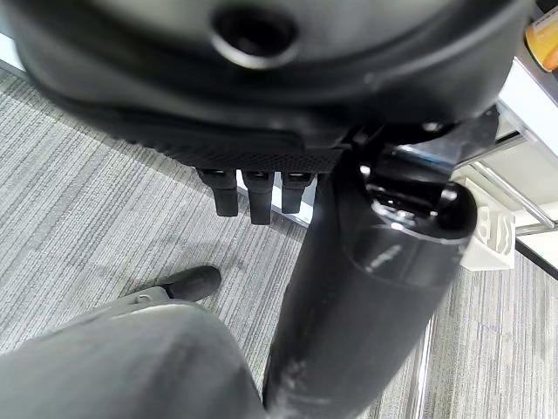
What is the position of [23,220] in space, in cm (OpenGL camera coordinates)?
(-48.5, 0.0, -47.7)

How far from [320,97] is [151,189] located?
0.60m

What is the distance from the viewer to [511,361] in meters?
0.97

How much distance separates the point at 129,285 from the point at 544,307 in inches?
61.99

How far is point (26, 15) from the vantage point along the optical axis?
0.04 metres

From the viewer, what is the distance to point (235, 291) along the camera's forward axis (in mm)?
606

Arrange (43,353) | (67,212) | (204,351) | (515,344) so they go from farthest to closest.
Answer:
(515,344)
(67,212)
(43,353)
(204,351)

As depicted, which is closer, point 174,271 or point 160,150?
point 160,150

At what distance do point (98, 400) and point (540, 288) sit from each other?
1.60m

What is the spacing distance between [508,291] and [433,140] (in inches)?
51.94

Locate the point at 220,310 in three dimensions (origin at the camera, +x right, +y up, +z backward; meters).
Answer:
(-0.155, -0.199, -0.585)

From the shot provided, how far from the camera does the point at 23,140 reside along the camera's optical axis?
496 millimetres

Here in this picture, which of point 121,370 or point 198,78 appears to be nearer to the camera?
point 198,78

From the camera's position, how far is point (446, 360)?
82.2cm

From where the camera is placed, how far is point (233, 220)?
63.3 cm

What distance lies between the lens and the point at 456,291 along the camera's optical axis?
89.8 centimetres

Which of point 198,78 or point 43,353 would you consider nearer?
point 198,78

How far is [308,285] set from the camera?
0.226 feet

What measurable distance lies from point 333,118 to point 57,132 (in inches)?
26.61

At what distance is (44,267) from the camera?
1.573ft

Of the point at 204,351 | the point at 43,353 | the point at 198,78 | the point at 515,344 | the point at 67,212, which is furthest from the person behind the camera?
the point at 515,344

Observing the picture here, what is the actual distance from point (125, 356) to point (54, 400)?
1.17 inches

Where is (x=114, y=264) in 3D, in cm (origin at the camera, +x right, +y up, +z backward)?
(-34.5, -8.8, -52.1)
